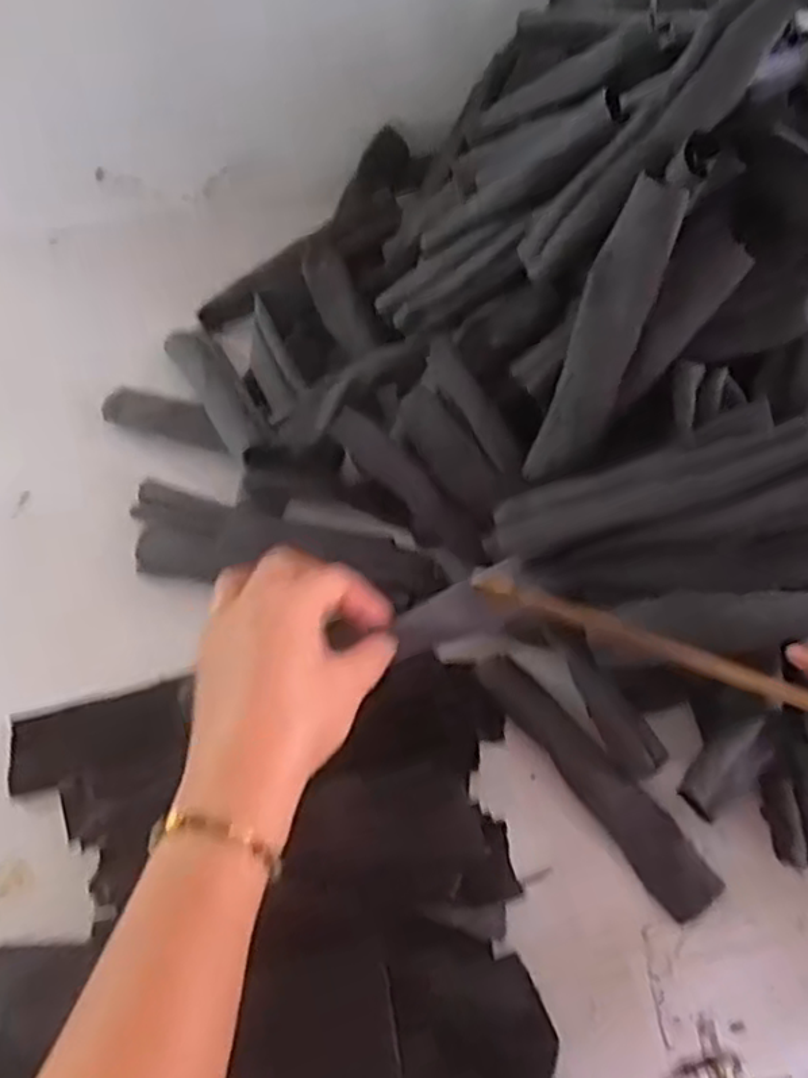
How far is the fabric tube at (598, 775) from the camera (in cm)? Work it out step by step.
Edges: (500, 657), (705, 910)
Real size ~ 19.2 cm
Size in pixels = sqrt((705 - 500)**2 + (910 - 657)**2) = 326 px
Focal length ~ 850 px
Depth = focal length * real size / size in pixels = 850 * 19.2 / 326 = 50.1 cm
